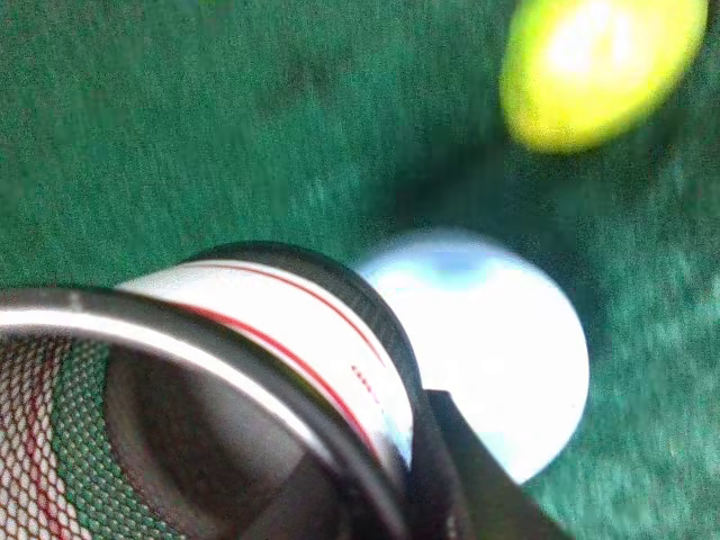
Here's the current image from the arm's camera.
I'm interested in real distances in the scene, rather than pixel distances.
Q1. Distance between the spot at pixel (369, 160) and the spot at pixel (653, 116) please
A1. 12.6 centimetres

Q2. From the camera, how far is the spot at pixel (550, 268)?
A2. 32.2 centimetres

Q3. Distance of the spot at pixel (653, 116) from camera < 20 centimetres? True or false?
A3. False

